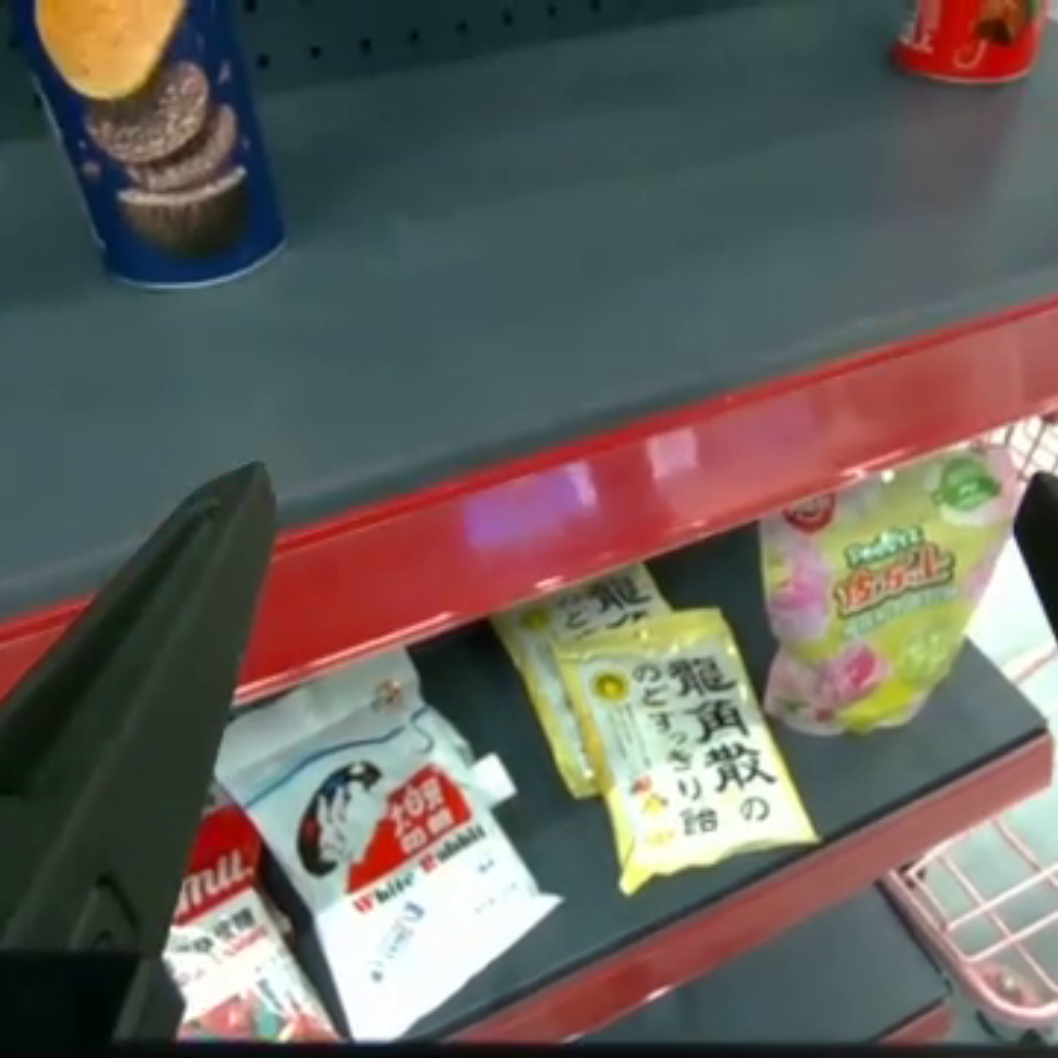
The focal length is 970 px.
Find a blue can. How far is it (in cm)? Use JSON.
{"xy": [142, 72], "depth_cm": 28.2}
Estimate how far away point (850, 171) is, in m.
0.389
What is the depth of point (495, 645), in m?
0.732
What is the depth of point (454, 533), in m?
0.265
